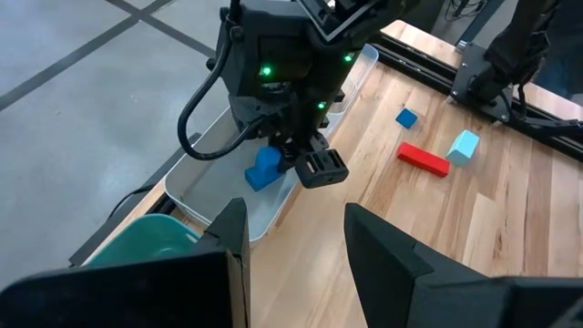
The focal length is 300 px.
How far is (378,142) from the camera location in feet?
1.744

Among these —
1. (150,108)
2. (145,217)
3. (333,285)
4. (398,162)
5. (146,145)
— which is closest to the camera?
(145,217)

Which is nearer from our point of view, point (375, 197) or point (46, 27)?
point (375, 197)

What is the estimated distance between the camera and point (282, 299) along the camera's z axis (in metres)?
0.379

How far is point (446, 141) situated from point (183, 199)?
47.9 cm

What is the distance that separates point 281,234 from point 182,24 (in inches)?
73.08

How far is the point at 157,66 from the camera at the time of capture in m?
1.626

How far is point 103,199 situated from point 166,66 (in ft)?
2.683

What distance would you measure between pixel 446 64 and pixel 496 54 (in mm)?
118

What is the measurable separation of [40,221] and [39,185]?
0.545 feet

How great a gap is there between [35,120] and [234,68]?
159.0cm

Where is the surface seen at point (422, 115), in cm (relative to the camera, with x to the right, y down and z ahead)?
(25.6, -10.2, 58.3)

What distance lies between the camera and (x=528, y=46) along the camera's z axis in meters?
0.478

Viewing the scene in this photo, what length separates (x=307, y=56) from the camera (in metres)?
0.253

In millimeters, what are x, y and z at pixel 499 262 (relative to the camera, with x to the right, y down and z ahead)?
(320, 149, 453)

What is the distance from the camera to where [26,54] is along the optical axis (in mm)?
1525

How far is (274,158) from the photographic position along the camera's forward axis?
1.299ft

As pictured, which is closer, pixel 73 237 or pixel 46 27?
pixel 73 237

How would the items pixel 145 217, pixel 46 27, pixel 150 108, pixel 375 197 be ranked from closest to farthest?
pixel 145 217
pixel 375 197
pixel 150 108
pixel 46 27

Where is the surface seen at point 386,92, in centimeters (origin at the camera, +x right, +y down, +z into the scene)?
(19.0, -15.1, 60.0)

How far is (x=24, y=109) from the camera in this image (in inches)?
53.78

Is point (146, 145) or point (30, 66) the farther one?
point (30, 66)

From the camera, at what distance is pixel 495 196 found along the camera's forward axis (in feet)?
1.685
